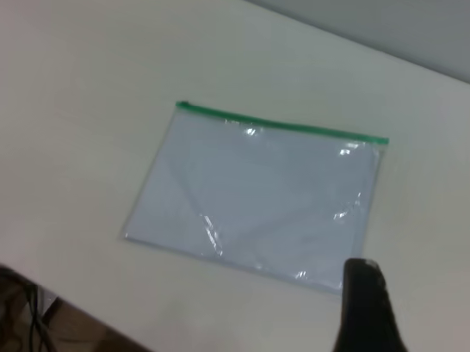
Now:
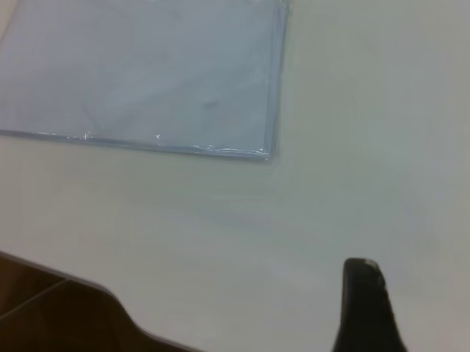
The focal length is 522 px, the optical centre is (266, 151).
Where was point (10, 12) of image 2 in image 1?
[163, 136]
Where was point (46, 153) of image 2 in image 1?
[178, 266]
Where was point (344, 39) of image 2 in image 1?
[427, 194]
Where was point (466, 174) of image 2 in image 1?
out of view
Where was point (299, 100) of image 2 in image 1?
[380, 248]
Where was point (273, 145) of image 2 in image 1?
hidden
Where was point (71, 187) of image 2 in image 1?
[193, 299]
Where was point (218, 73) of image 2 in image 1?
[315, 212]
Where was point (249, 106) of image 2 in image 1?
[336, 247]
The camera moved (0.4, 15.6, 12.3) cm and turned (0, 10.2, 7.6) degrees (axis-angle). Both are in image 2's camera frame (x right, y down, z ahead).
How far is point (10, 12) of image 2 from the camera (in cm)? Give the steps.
Match in image 1: (163, 136)
Lens distortion: small
Corrected for the turn = (163, 136) rotated by (0, -10.2, -7.6) degrees = (61, 156)
Disparity in y = 156 - 12 = 144 px
Pixels from centre = 156 - 151 = 5 px
Depth = (focal length * move down - pixels from centre * move ahead) / disparity = (522 * 15.6 - 5 * 12.3) / 144 = (8143.2 - 61.5) / 144 = 8081.7 / 144 = 56.1 cm
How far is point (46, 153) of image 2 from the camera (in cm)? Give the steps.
Match in image 1: (178, 266)
Lens distortion: small
Corrected for the turn = (178, 266) rotated by (0, -10.2, -7.6) degrees = (96, 289)
Disparity in y = 289 - 153 = 136 px
Pixels from centre = 289 - 151 = 138 px
Depth = (focal length * move down - pixels from centre * move ahead) / disparity = (522 * 15.6 - 138 * 12.3) / 136 = (8143.2 - 1697.4) / 136 = 6445.8 / 136 = 47.4 cm
